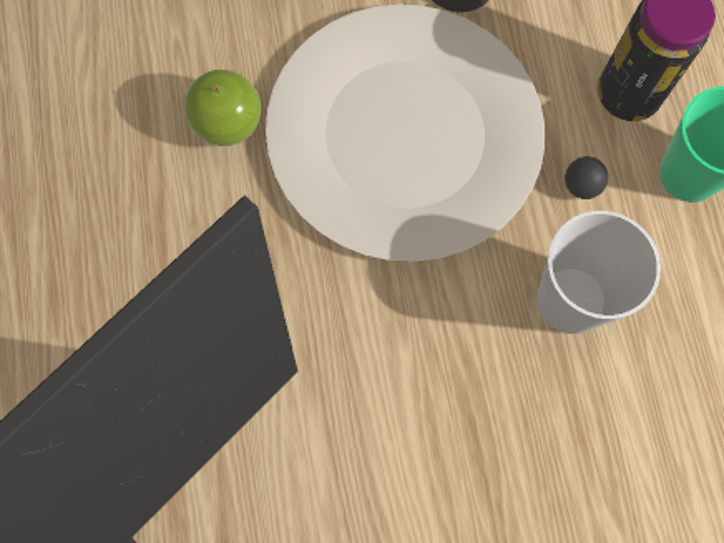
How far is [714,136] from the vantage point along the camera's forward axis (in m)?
0.871

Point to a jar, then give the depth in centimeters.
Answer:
(656, 50), 78.6 centimeters

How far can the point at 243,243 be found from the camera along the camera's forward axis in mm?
416

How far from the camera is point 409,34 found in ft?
3.005

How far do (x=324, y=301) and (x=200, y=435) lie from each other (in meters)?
0.240

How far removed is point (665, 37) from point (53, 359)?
1.934 feet

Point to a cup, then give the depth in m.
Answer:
(719, 140), 0.870 m

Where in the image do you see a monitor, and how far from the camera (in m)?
(42, 527), 0.495 m

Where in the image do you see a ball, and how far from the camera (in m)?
[587, 178], 0.847 m

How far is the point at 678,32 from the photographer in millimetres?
770

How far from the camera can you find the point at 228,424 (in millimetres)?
684

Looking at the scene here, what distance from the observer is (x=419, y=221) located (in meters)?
0.862

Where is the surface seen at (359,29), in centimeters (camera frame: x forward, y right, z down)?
(91.4, -0.2, -23.5)

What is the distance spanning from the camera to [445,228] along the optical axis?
858 millimetres

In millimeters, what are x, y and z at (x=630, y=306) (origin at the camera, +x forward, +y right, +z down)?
(766, 222, 29)

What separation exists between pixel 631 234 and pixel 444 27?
292 mm

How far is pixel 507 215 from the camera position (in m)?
0.859
